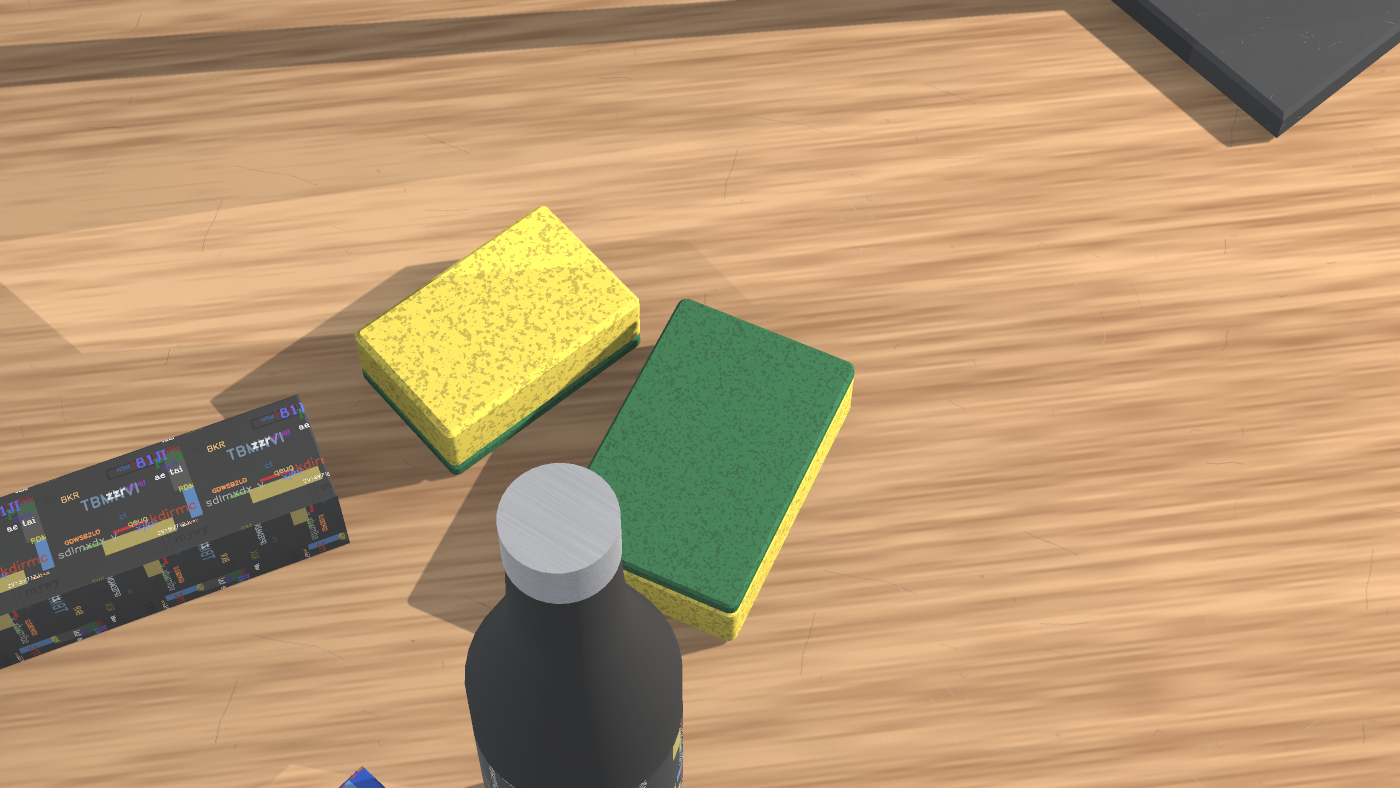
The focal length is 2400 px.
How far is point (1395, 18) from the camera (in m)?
0.933
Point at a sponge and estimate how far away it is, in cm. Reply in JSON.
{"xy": [718, 460], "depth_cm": 81.8}
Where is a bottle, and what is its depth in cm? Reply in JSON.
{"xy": [572, 650], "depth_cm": 61.0}
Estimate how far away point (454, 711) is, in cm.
80.2
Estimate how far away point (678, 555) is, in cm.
80.0
